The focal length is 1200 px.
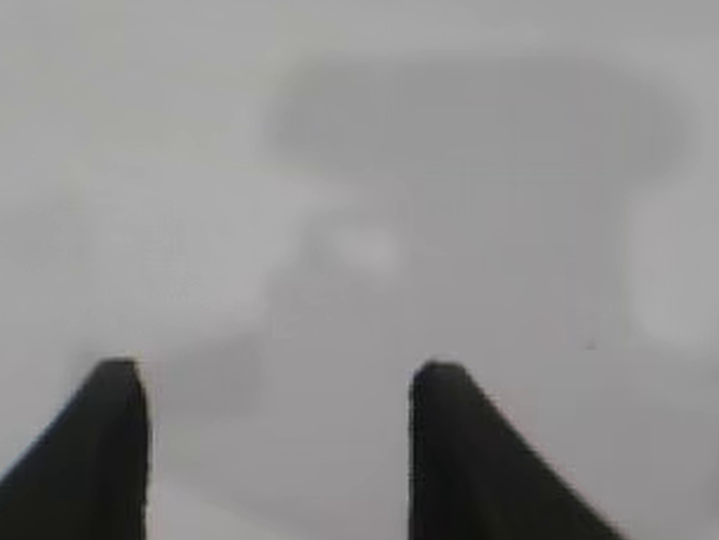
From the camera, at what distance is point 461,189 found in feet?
0.963

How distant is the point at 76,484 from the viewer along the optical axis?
0.095 m

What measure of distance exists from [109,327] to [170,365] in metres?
0.019

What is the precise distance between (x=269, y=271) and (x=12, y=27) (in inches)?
3.75

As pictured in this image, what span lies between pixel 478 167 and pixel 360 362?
5.5cm

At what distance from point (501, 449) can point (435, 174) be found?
194 mm

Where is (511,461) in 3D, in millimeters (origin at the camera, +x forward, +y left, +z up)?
(102, -12, -15)

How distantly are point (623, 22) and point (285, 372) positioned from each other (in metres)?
0.118

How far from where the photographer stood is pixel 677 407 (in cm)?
28.5

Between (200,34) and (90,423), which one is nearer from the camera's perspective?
(90,423)

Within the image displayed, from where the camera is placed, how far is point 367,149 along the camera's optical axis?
0.974 feet

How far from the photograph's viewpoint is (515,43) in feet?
0.962

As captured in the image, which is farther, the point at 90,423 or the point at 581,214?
the point at 581,214

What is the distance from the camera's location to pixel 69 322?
304 millimetres

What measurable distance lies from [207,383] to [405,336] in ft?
0.164

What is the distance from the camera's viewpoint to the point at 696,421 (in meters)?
0.284

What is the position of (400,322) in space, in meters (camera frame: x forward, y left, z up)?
(0.294, -0.010, -0.013)

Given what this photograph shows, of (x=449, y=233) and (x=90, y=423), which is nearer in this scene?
(x=90, y=423)

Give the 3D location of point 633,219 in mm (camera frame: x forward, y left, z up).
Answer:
(288, -64, 12)

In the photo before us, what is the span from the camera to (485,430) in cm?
10.8

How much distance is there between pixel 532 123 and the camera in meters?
0.292
